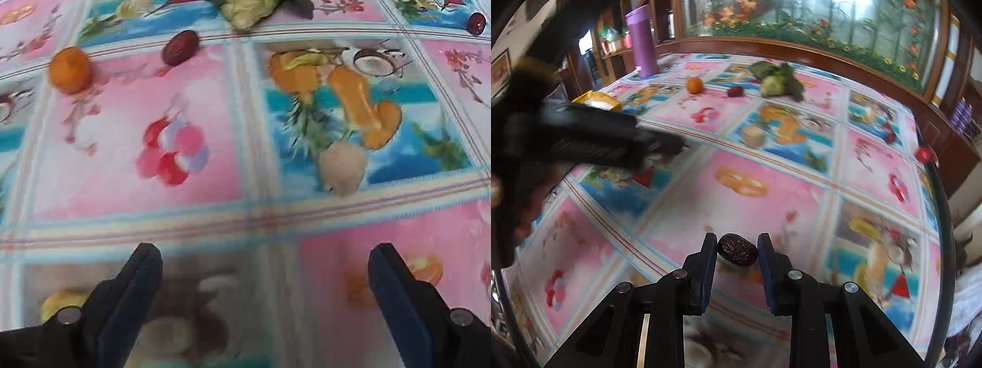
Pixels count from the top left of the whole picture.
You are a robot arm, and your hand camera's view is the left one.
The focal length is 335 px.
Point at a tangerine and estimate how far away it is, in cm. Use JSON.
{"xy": [70, 70], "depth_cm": 18.7}
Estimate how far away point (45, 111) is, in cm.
19.3
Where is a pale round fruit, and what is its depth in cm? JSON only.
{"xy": [340, 168], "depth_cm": 15.8}
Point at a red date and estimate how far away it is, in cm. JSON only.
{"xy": [179, 47], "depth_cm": 20.9}
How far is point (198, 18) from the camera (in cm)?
25.0
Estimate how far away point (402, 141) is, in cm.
18.9
